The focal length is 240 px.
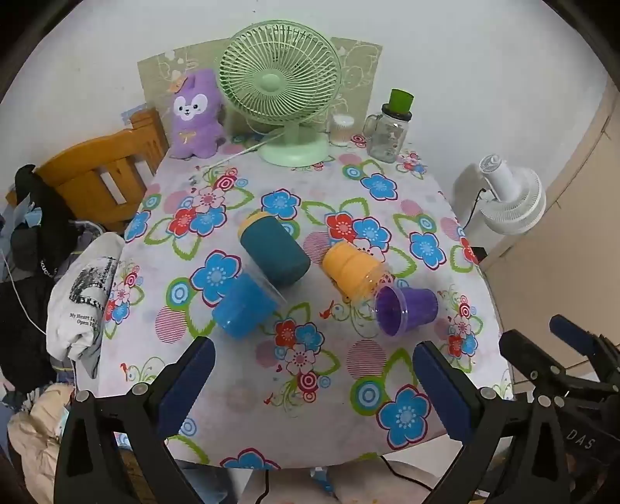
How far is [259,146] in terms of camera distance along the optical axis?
0.52 m

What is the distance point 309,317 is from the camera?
335 millimetres

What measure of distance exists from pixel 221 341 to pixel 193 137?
45.8 cm

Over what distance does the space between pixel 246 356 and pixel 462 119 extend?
858 millimetres

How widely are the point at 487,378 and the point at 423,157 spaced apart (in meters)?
0.69

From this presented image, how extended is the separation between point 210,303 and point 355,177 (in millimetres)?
392

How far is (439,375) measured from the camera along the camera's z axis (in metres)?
0.08

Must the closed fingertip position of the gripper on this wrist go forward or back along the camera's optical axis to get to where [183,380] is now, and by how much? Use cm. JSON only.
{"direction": "back", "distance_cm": 5.3}

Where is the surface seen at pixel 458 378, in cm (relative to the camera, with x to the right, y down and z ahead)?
(5.7, 4.2, 7.3)

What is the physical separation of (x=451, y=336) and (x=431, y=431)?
0.16 m

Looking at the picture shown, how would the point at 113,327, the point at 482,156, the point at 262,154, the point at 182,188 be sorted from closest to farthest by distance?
the point at 113,327 → the point at 182,188 → the point at 262,154 → the point at 482,156

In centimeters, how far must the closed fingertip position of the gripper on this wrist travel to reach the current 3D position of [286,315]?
20.9

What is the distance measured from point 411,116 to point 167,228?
0.57 meters

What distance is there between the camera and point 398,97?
1.288 ft

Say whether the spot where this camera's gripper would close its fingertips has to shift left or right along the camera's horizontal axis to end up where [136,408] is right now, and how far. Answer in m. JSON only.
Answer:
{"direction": "left", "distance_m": 0.058}

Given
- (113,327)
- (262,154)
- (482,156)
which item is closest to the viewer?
(113,327)

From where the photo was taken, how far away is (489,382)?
0.29 m

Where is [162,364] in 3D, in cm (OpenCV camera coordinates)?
(-21.8, 13.7, 27.7)

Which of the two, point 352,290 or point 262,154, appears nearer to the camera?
point 352,290

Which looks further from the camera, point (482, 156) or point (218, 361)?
point (482, 156)

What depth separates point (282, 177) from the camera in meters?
0.48

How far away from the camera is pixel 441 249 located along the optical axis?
417mm

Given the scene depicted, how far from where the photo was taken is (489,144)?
60.3cm

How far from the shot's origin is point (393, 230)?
0.43 m

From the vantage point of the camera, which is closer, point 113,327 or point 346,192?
point 113,327

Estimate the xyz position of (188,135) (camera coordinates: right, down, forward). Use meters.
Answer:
(-0.291, -0.315, 0.438)

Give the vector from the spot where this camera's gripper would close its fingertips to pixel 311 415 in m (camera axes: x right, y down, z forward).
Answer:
(0.000, 0.153, 0.138)
